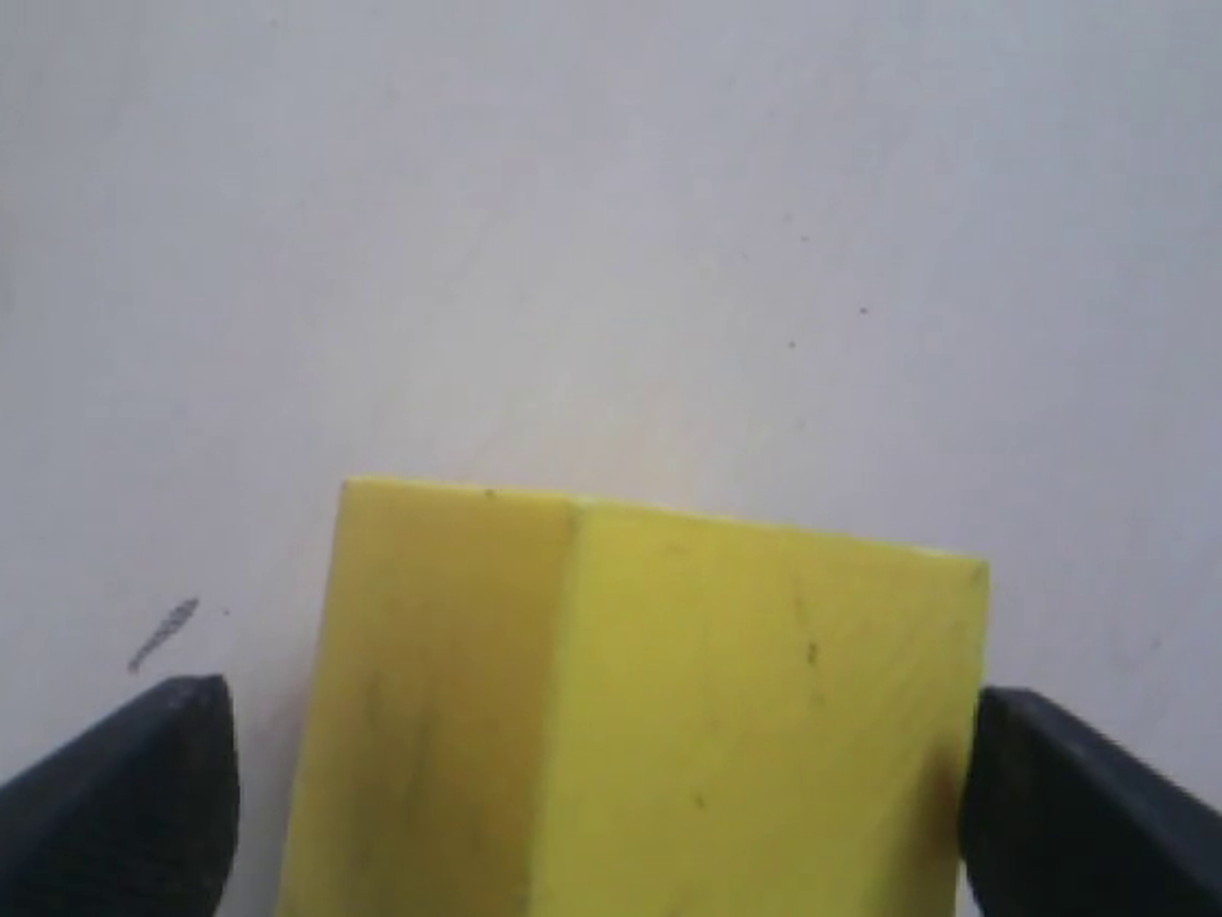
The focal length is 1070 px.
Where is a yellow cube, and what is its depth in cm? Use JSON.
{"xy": [633, 758], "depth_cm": 9.1}
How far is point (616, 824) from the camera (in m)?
0.09
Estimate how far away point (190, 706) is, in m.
0.10
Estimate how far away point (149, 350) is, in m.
0.17
